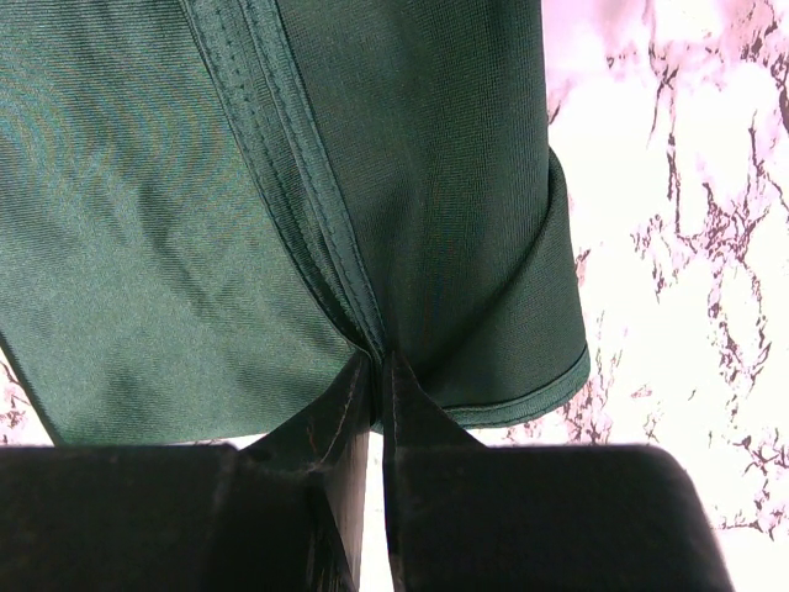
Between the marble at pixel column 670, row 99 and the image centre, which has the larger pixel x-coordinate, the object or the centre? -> the object
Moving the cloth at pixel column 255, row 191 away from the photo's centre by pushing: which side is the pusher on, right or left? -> right
